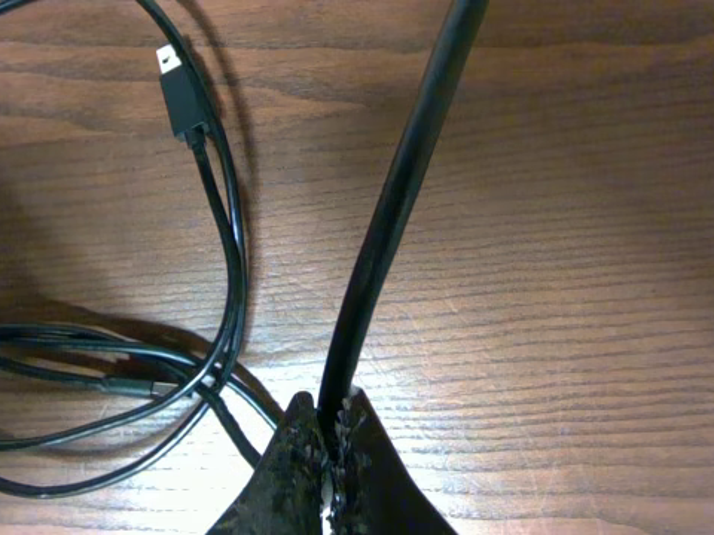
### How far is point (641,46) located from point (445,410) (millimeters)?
158

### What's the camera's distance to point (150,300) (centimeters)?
19.0

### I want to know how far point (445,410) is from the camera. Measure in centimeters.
19.4

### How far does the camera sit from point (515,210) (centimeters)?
19.1

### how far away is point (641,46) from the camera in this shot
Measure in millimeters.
190

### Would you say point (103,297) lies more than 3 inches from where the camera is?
yes

